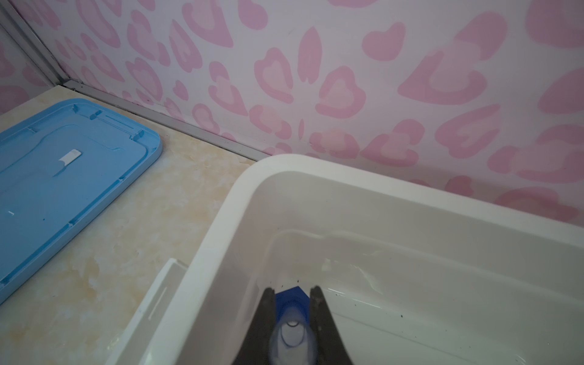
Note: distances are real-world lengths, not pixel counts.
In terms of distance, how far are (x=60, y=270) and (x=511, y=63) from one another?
1.660 ft

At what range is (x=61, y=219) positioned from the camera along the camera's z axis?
0.272 metres

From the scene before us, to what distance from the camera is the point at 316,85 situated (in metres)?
0.254

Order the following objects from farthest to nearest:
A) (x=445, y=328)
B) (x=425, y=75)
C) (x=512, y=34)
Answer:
(x=445, y=328), (x=425, y=75), (x=512, y=34)

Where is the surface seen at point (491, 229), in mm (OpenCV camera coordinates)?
(114, 25, 116)

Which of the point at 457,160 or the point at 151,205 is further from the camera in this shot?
the point at 151,205

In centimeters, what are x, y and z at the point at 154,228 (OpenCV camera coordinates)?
(-18.5, 5.8, 27.7)

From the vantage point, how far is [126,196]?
0.301 meters

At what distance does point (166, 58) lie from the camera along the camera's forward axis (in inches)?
12.60

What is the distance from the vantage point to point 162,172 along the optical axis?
32.7 centimetres

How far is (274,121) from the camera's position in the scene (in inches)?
12.71

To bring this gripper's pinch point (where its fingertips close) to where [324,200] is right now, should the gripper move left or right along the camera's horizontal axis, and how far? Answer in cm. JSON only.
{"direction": "right", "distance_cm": 2.3}

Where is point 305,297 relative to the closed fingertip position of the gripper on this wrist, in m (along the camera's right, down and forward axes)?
(0.008, 0.001, 0.003)

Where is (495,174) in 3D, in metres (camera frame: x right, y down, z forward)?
(0.242, -0.009, 0.240)

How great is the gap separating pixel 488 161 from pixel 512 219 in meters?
0.167

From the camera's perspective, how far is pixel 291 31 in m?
0.223

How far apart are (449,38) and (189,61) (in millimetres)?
321

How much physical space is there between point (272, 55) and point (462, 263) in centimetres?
26.7

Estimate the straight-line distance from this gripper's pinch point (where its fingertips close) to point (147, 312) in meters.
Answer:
0.070

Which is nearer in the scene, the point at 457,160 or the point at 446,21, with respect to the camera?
the point at 446,21

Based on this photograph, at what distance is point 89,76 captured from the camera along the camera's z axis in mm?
444

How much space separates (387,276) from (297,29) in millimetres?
251

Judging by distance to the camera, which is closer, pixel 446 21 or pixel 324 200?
pixel 324 200

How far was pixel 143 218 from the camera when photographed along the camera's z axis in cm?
28.4

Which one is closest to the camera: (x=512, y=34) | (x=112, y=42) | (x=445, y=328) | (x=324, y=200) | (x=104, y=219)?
(x=324, y=200)

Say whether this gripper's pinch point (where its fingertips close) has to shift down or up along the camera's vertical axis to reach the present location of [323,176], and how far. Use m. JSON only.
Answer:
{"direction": "up", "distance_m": 0.053}

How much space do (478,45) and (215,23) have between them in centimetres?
27.3
